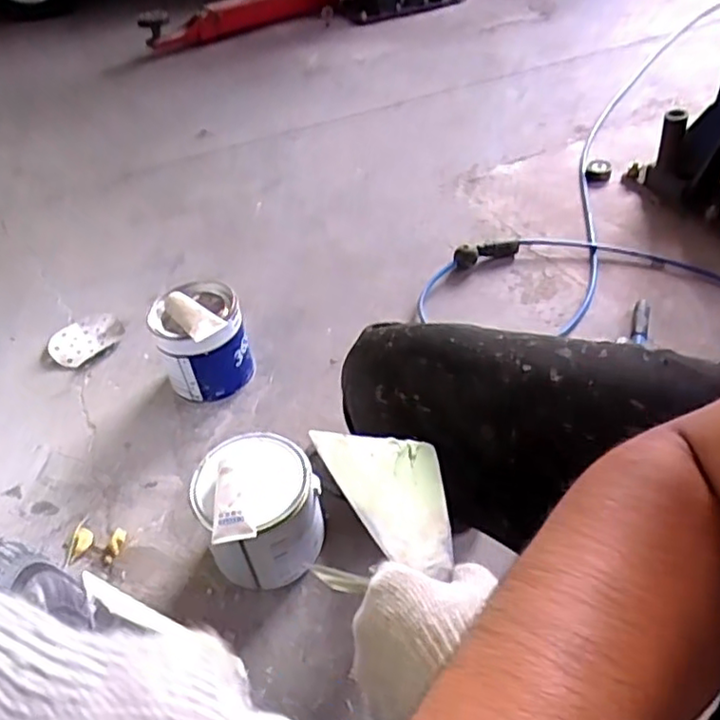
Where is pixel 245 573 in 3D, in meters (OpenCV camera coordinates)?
(-0.152, 0.283, 0.869)

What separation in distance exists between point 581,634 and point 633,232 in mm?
1423

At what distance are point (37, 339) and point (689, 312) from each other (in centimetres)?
126.9

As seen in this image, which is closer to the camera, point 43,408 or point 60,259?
point 43,408

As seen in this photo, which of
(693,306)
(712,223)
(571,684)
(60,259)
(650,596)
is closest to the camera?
(571,684)

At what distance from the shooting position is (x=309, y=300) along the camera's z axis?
1.263 metres

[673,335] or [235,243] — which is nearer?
[673,335]

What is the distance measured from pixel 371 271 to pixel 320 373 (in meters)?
0.345

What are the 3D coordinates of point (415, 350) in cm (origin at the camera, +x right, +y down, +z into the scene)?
(4.3, -0.7, 50.2)

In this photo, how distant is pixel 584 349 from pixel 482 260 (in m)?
0.907

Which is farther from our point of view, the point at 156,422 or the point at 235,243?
the point at 235,243

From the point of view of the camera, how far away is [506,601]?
0.205 meters

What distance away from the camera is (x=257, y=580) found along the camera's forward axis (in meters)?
0.867

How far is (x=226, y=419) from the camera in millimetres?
1094

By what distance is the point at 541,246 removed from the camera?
4.504 ft

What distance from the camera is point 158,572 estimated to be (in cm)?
89.4

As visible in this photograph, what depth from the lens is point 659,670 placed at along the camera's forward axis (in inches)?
7.36

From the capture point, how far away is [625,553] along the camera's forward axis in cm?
22.0

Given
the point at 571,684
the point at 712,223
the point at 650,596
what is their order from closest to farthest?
the point at 571,684 → the point at 650,596 → the point at 712,223

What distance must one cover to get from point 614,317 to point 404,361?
890 mm

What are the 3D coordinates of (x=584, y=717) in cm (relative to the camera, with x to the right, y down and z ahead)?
(5.3, 8.5, 15.6)

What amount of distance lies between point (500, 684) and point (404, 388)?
1.098 feet

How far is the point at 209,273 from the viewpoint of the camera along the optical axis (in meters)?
1.489
